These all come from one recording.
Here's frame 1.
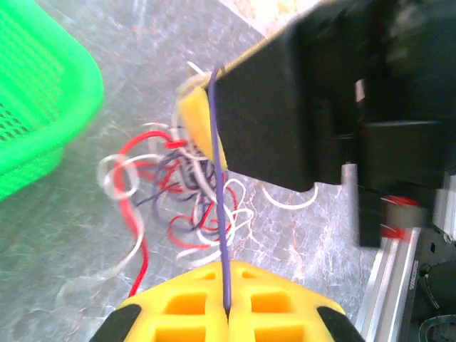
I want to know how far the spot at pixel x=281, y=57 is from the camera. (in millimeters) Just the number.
84

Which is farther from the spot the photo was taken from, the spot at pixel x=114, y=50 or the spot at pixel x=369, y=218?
spot at pixel x=114, y=50

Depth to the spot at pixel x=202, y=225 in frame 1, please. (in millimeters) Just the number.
280

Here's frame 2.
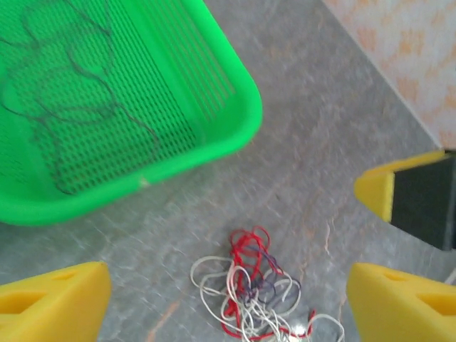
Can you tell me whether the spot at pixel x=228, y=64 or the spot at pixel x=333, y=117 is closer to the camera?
spot at pixel x=228, y=64

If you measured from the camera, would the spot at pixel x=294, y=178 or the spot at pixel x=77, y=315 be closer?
spot at pixel x=77, y=315

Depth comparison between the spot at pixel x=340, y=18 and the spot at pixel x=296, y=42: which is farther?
spot at pixel x=340, y=18

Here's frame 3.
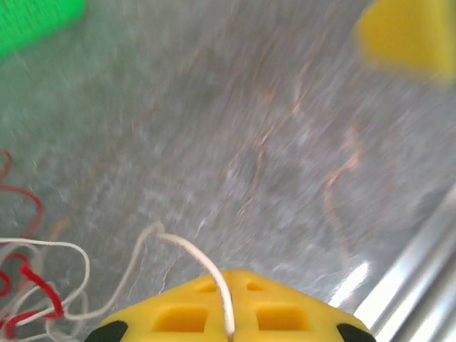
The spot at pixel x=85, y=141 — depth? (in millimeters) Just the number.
249

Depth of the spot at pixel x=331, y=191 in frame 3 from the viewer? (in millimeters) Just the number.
266

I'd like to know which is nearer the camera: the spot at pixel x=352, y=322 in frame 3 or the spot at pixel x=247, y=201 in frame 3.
spot at pixel x=352, y=322 in frame 3

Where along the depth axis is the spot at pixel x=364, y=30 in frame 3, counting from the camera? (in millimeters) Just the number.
111

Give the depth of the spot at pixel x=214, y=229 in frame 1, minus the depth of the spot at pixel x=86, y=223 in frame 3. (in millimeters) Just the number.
51

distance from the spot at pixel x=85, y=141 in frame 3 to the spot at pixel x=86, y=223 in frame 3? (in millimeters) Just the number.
62

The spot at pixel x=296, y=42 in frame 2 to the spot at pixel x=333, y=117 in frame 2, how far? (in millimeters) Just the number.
157

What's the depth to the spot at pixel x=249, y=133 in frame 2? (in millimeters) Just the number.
274

